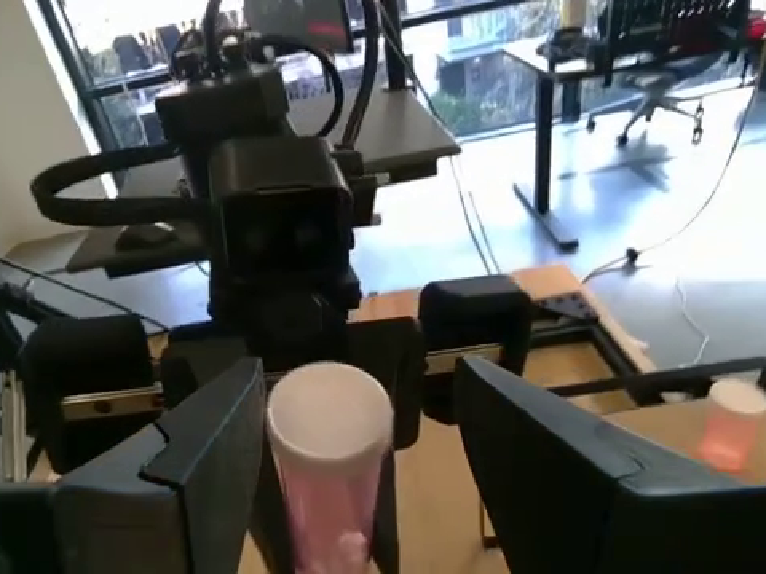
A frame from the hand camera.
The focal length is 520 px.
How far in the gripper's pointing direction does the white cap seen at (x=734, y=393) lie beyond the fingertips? 16 cm
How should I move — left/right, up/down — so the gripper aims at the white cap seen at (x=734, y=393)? Right: 23 cm, down: 11 cm
